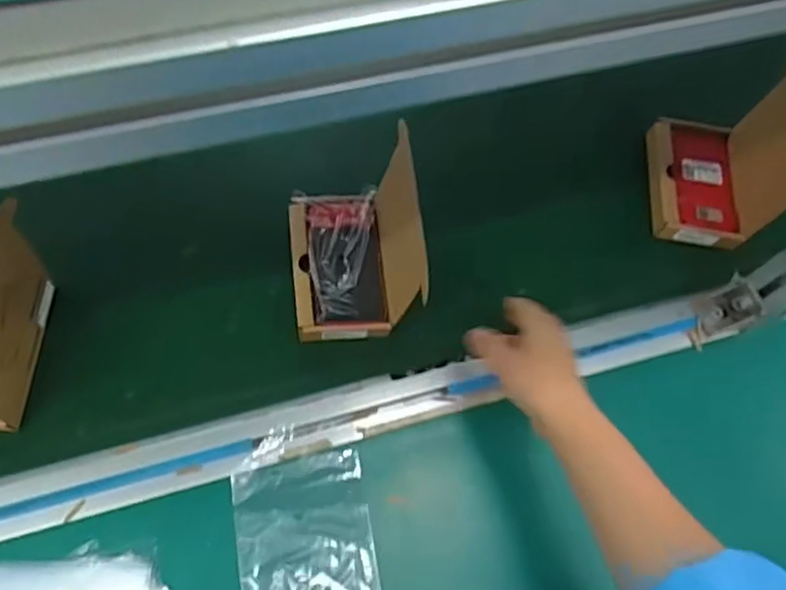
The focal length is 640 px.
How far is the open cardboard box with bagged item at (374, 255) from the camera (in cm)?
56.8
